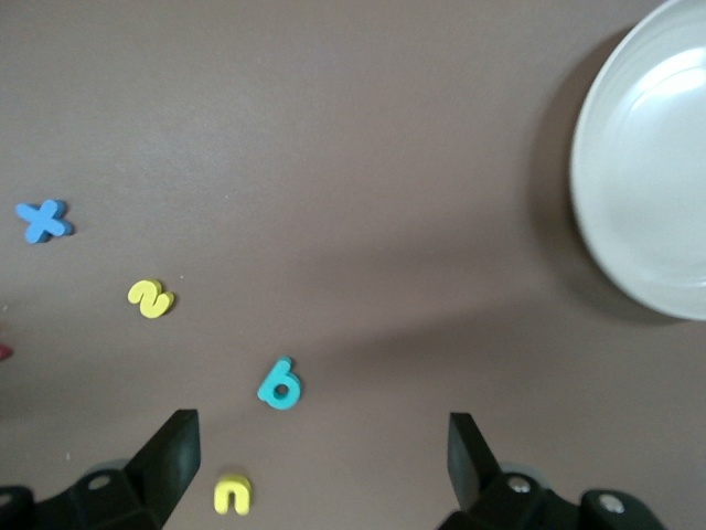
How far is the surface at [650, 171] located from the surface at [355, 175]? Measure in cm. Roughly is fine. 19 cm
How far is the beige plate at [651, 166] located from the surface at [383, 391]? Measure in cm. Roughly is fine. 23 cm
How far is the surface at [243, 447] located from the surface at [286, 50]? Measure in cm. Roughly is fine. 26 cm
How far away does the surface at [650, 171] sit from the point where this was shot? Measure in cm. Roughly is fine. 27 cm
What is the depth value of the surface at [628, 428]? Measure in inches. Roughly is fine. 12 in
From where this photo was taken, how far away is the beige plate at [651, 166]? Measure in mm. 268 mm
